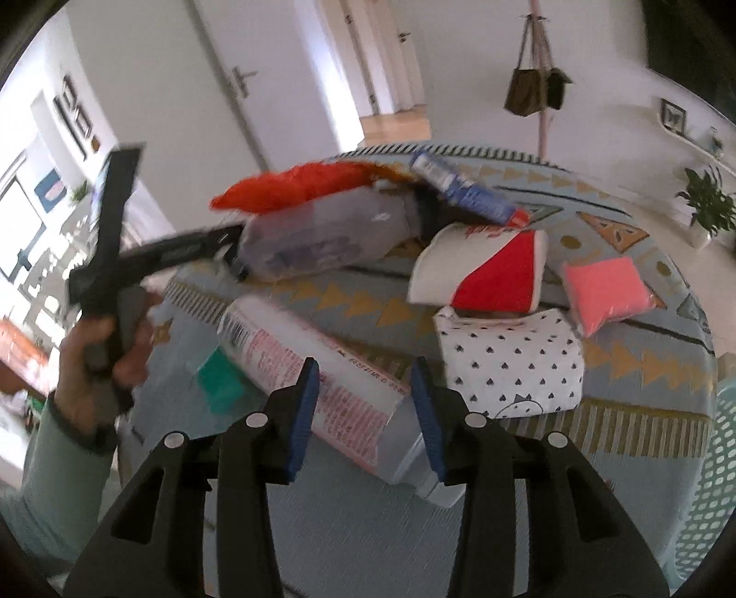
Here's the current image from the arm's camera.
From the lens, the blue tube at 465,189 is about 156 millimeters away.
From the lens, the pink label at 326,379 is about 127 millimeters away.
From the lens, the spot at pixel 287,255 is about 205 millimeters away.
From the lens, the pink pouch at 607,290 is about 129 millimeters away.
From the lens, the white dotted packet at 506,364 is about 120 millimeters away.
